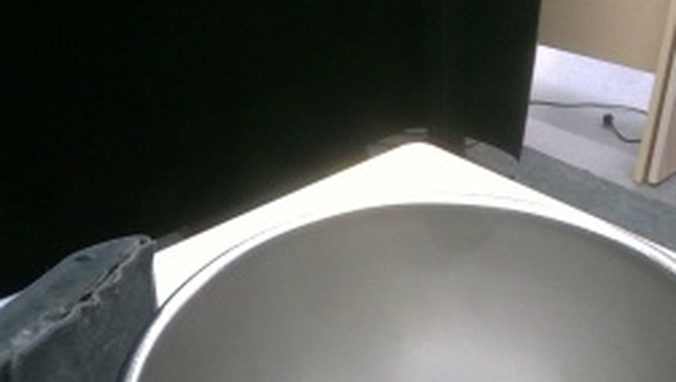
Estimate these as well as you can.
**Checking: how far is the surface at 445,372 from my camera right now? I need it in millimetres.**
113 mm.

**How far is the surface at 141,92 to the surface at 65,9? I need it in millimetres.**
140 mm.

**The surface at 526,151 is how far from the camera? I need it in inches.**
78.6 in.

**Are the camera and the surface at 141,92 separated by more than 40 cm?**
Yes.

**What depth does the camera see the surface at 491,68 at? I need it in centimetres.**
138.1 cm.

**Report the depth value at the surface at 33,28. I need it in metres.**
0.697 m.

